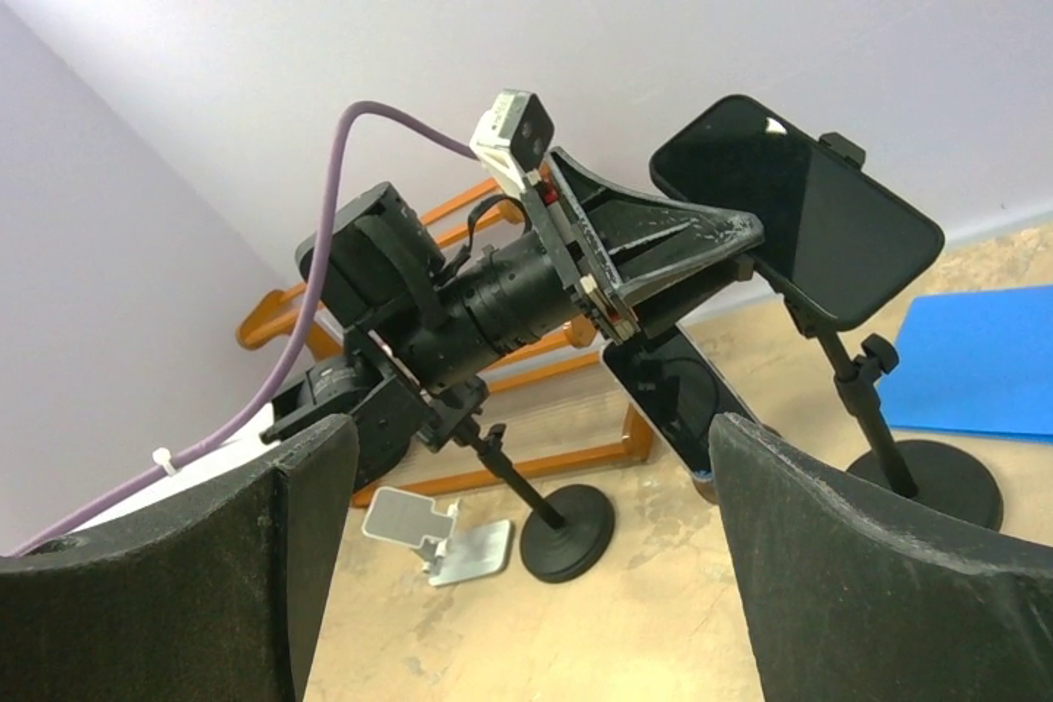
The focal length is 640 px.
> Where would you grab the phone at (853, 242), its left or right side, to pull it out toward the nearest side edge of the image?
(A) left
(B) right
B
> To push the phone off the nearer of the photo's left and right edges, which side of it do I poke, right or left?
(A) left
(B) right
A
